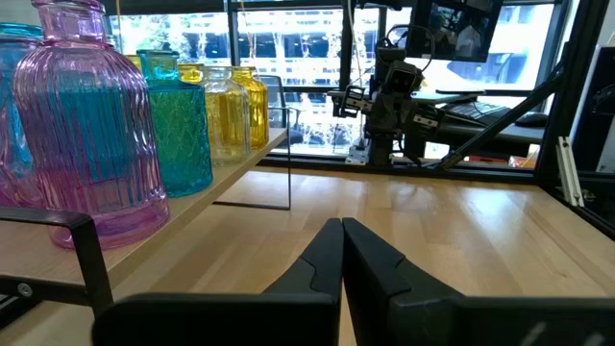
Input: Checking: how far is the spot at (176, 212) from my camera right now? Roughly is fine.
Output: 24cm.
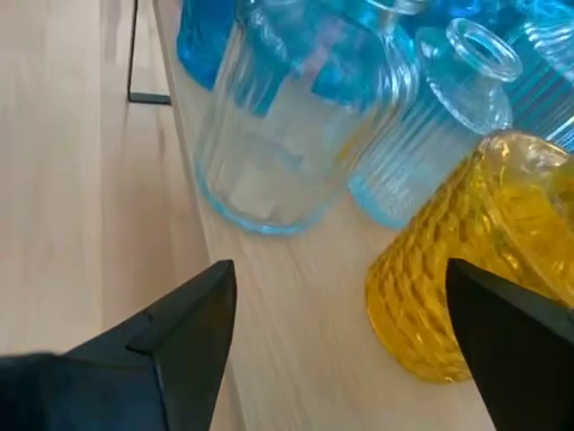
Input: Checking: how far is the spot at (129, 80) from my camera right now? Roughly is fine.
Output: 37cm.
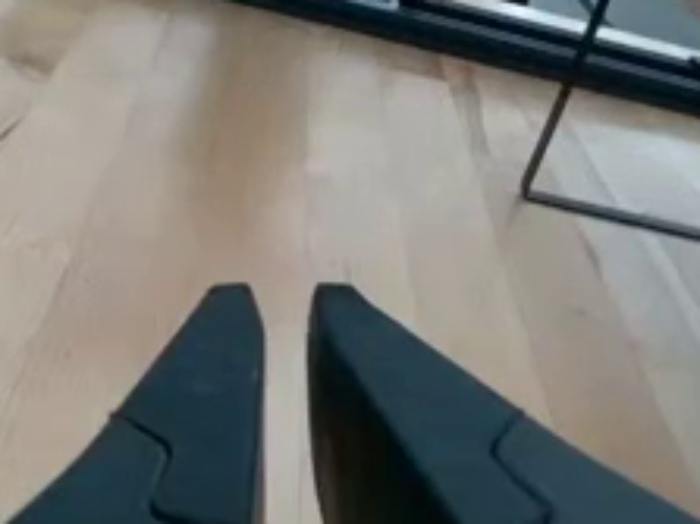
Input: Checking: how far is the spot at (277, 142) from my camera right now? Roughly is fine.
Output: 53cm.
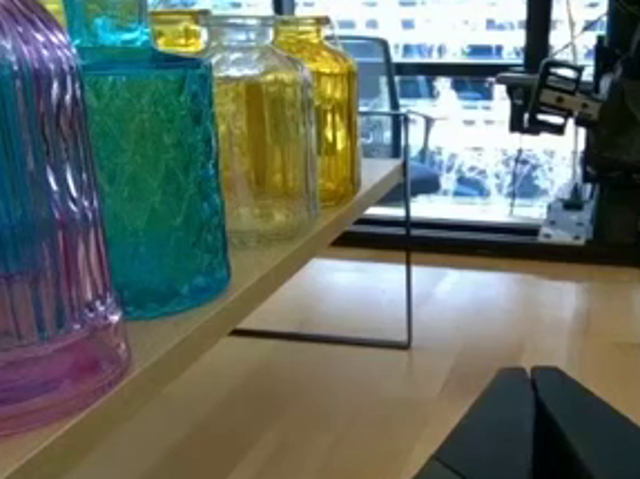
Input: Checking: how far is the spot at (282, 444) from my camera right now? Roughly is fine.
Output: 45cm.
